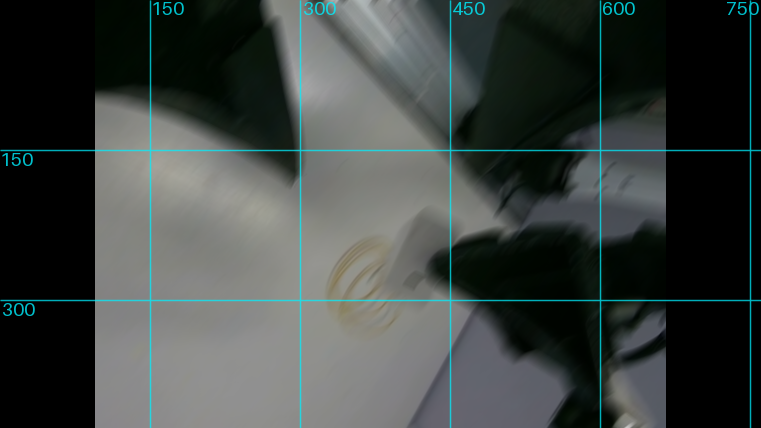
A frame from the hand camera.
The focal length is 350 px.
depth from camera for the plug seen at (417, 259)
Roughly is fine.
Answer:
approximately 0.21 metres
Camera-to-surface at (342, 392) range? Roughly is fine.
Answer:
approximately 0.58 metres
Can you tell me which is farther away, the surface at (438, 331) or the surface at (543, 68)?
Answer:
the surface at (438, 331)
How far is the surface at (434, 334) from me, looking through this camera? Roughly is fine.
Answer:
approximately 0.74 metres
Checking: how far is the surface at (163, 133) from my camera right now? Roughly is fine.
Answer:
approximately 0.29 metres
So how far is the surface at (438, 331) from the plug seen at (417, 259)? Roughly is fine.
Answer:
approximately 0.59 metres
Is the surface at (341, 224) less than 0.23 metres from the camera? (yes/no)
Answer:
no
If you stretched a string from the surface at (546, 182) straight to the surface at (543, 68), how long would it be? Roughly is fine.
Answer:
approximately 0.47 metres
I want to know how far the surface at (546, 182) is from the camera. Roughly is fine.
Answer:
approximately 0.51 metres
